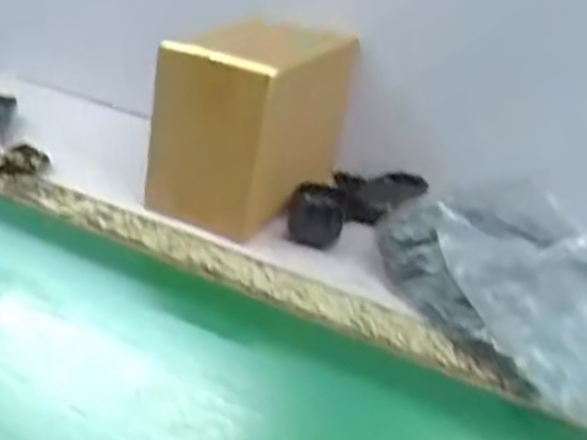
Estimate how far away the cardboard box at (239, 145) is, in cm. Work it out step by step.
Endpoints: (244, 20), (244, 241)
True size ≈ 22.6 cm
Size in pixels = 241 − 20 = 221 px
Focal length ≈ 740 px
Depth = focal length × true size ÷ size in pixels = 740 × 22.6 ÷ 221 = 75.7 cm
